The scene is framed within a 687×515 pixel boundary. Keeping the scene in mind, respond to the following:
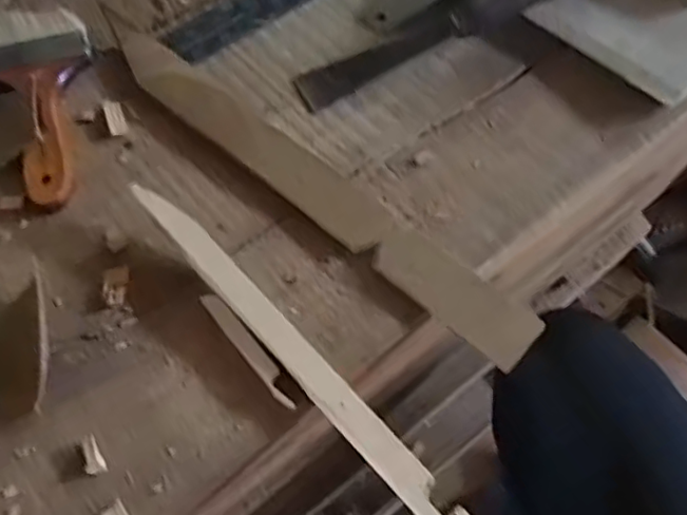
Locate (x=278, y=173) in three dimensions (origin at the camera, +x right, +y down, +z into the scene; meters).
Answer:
(-0.042, -0.054, 0.411)

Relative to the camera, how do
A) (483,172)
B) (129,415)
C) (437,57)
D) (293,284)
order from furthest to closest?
1. (437,57)
2. (483,172)
3. (293,284)
4. (129,415)

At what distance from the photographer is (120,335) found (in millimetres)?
362

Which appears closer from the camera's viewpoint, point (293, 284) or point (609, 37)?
point (293, 284)

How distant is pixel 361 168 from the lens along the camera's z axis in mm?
417

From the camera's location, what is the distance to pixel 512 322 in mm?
363

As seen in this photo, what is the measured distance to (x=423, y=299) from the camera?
1.222 ft

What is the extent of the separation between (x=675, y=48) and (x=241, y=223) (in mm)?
325

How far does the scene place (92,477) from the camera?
0.33 m

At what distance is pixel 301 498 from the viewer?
55.7 cm

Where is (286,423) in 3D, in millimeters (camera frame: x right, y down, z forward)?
(-31, 89, 342)

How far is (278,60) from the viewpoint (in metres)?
0.47

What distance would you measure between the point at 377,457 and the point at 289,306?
0.10 metres

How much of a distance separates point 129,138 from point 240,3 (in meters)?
0.15

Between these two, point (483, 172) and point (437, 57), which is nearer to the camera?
point (483, 172)

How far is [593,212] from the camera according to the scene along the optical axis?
1.689 ft

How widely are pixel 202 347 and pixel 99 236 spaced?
10.1cm

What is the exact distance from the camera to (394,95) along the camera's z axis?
45.0cm

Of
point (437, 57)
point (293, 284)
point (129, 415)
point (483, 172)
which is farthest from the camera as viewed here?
point (437, 57)

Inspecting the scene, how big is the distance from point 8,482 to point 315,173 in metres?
0.24

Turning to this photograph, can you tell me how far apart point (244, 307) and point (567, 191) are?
8.68 inches

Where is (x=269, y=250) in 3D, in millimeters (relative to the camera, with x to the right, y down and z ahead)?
(-45, -4, 389)

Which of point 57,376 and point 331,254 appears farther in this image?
point 331,254
